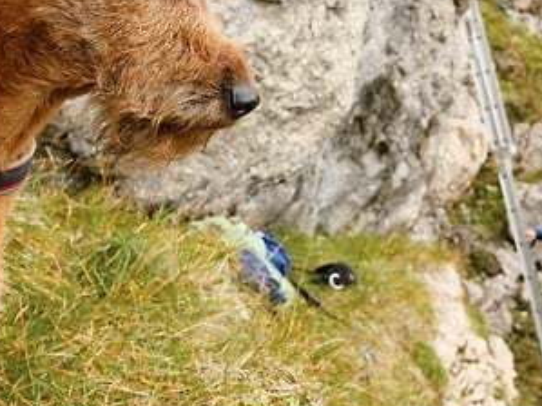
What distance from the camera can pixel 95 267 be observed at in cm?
488

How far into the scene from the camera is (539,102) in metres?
14.2

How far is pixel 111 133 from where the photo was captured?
9.04ft

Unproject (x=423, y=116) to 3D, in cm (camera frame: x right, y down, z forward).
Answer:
(164, -93, 920)

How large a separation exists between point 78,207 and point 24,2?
3153mm

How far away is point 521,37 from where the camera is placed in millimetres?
15583

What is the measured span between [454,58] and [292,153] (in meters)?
3.05

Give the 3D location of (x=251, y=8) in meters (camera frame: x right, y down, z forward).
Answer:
(-0.15, -1.49, 6.51)

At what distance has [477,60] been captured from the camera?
38.9 feet

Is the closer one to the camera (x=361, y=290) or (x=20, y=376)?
(x=20, y=376)

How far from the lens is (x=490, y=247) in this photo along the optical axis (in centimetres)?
1205

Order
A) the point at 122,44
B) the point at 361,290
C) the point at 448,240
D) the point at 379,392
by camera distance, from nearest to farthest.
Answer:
1. the point at 122,44
2. the point at 379,392
3. the point at 361,290
4. the point at 448,240

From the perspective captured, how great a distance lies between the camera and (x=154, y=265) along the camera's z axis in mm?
5022

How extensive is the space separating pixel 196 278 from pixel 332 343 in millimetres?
1120

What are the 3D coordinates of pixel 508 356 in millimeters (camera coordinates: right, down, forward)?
(2807, 1803, 10230)

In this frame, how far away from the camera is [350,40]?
7.25 metres

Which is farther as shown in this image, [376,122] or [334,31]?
[376,122]

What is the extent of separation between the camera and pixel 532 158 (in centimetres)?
1354

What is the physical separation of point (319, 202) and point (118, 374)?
4658mm

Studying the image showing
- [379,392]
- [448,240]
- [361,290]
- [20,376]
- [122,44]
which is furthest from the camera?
[448,240]

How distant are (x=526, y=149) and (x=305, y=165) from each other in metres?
7.19

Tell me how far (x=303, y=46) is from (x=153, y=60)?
444 cm

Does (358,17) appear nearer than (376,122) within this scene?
Yes
